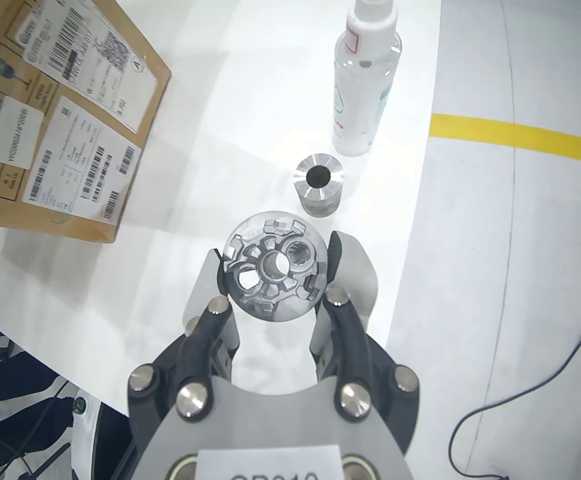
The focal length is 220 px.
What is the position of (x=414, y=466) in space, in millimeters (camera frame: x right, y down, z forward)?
(399, 698, 639)

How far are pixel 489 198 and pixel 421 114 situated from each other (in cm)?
75.8

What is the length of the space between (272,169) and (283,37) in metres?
0.170

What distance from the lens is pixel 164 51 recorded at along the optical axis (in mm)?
285

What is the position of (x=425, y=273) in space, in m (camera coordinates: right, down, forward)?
(0.459, 0.110, 0.722)

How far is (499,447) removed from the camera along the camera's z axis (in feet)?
1.976

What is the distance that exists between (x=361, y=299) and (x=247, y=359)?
0.176 metres

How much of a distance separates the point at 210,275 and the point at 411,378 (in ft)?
0.292

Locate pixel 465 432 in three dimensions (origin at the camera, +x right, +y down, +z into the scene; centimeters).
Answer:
(54.9, 58.8, 62.7)

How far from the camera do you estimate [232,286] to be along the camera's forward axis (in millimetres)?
111

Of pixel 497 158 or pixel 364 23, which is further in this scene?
pixel 497 158

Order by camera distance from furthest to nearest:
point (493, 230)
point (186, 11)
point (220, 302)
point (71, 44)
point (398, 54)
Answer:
point (493, 230) > point (186, 11) > point (71, 44) > point (398, 54) > point (220, 302)

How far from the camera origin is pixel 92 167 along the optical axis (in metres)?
0.222

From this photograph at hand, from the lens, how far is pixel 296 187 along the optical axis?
0.169m

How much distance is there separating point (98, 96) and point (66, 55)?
0.040 metres

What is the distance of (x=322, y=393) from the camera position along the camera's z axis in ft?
0.199

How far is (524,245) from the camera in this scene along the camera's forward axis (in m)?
0.677

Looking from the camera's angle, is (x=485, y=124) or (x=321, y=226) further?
(x=485, y=124)

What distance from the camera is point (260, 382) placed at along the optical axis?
21.4 cm

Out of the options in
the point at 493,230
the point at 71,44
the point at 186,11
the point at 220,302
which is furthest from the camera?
the point at 493,230

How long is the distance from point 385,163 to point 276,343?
205 mm

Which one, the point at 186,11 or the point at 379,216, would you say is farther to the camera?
the point at 186,11

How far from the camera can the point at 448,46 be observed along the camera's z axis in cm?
85.5
